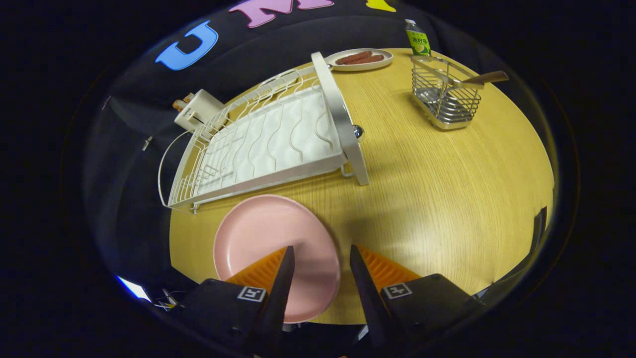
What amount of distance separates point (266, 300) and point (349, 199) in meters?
0.145

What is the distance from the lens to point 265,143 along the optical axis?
281 millimetres

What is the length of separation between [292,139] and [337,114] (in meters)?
0.175

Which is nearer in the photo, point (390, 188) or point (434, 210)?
point (434, 210)

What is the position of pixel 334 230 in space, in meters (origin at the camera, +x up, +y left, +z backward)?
(-0.058, -0.013, -0.175)

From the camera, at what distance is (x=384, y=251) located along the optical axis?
0.143m

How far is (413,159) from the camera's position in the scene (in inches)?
6.64

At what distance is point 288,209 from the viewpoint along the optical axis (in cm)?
19.9

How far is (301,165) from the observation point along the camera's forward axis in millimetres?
136

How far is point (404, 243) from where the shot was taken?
139mm

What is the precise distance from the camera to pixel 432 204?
14.1 cm

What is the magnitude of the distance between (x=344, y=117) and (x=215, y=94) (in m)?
0.833

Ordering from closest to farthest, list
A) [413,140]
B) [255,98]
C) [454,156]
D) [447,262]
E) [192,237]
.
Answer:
1. [447,262]
2. [454,156]
3. [413,140]
4. [192,237]
5. [255,98]

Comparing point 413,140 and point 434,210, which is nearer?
point 434,210

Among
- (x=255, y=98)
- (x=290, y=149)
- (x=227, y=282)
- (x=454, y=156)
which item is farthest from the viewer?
(x=255, y=98)

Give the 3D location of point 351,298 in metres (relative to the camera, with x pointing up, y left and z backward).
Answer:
(-0.139, -0.031, -0.134)

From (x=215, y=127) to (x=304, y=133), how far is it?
366 mm

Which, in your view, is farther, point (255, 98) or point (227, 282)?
point (255, 98)

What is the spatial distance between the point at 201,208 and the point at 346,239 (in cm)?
33.8

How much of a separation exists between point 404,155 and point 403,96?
143 millimetres

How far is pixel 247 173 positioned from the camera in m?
0.268

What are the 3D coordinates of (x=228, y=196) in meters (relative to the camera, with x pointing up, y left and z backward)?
(-0.022, 0.174, -0.268)

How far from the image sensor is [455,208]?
12.8cm
